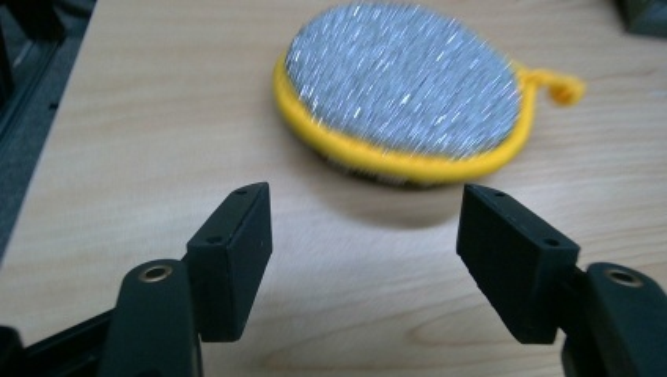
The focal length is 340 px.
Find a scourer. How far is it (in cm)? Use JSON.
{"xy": [403, 98], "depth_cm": 14.1}
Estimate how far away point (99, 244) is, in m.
0.13
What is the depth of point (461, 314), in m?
0.13
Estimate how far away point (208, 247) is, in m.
0.07
